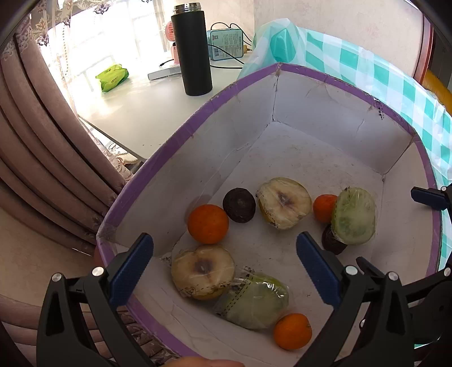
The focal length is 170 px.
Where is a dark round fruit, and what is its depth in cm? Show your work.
Pixel: (239, 205)
Edge pixels: (229, 191), (250, 220)
Apparent span = √((250 − 229)² + (220 − 191)²) = 36 px
Real span ≈ 4.2 cm
Depth = focal length × real span ÷ apparent span = 170 × 4.2 ÷ 36 = 19.8 cm
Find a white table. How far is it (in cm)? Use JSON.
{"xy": [136, 107], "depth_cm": 35.8}
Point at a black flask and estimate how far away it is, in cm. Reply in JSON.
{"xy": [192, 48], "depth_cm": 25.9}
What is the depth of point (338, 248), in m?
0.16
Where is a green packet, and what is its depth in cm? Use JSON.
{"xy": [112, 77], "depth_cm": 46.7}
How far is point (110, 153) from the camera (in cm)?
67.1
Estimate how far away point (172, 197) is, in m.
0.16
